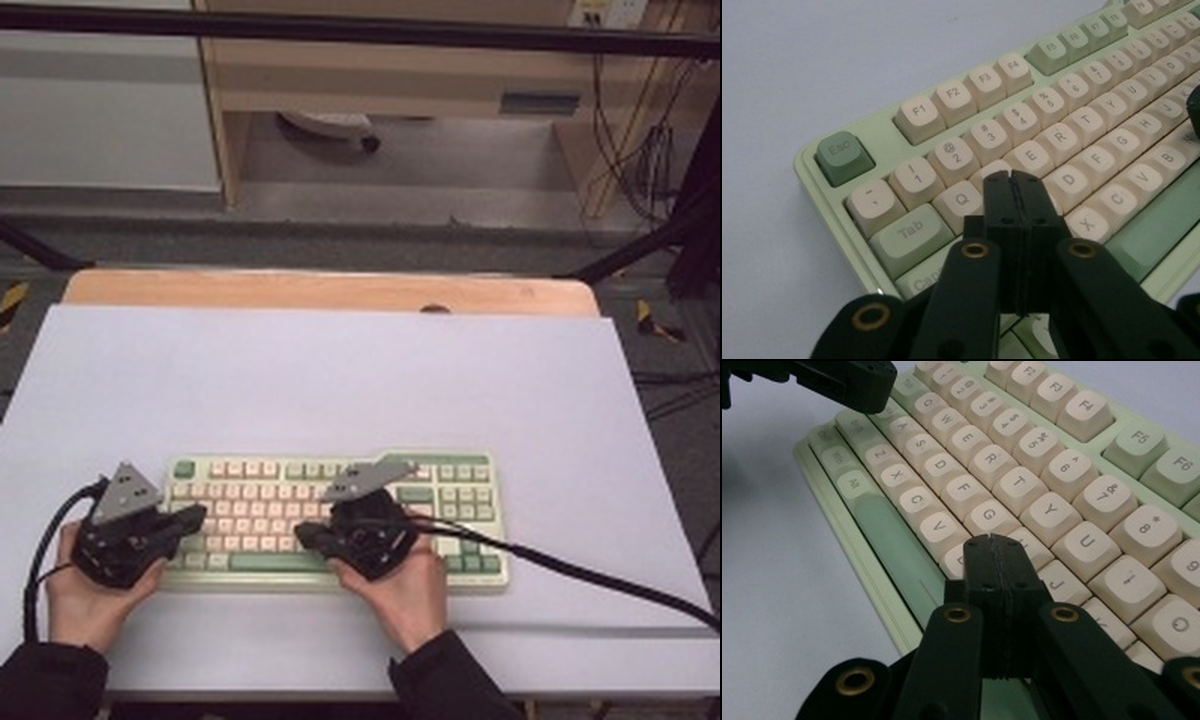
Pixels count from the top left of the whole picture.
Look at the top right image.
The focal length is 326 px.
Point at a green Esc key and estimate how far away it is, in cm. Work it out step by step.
Pixel: (840, 153)
Edges: (829, 136), (854, 177)
Size in pixels = sqrt((854 - 829)^2 + (177 - 136)^2) = 48 px
Actual size ≈ 1.9 cm
Depth = focal length * actual size / size in pixels = 326 * 1.9 / 48 = 12.9 cm
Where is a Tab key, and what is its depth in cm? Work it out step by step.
Pixel: (909, 229)
Edges: (880, 260), (940, 220)
Size in pixels = sqrt((940 - 880)^2 + (260 - 220)^2) = 72 px
Actual size ≈ 2.6 cm
Depth = focal length * actual size / size in pixels = 326 * 2.6 / 72 = 11.8 cm
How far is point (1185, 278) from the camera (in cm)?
12.6
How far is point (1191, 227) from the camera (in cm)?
13.8
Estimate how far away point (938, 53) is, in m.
0.233
